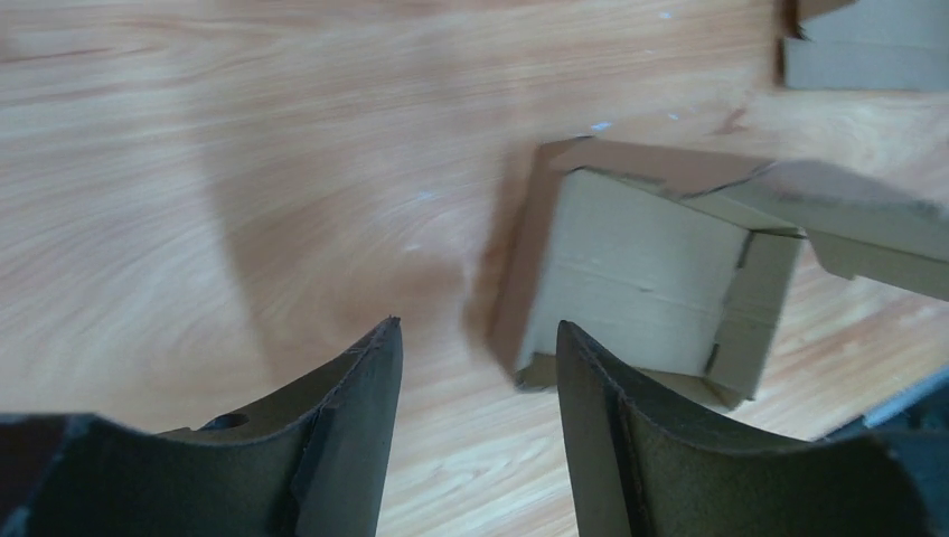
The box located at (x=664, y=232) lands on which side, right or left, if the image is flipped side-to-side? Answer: left
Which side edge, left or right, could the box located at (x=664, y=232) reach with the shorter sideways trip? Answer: right
